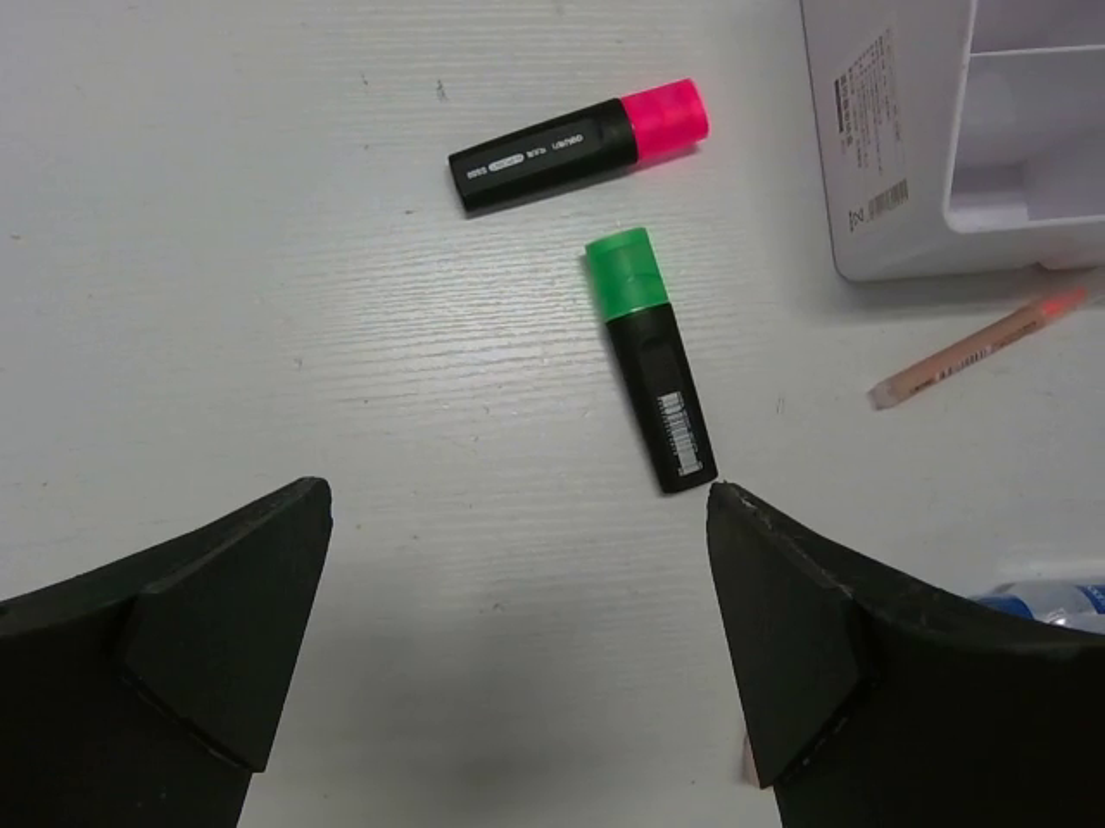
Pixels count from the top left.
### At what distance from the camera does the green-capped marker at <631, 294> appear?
about 26.4 cm

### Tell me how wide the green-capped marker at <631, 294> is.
about 2.6 cm

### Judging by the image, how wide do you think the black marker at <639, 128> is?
about 2.5 cm

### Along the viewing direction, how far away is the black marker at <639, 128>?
about 26.8 cm

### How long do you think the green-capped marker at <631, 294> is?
about 10.3 cm

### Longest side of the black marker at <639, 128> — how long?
about 10.4 cm

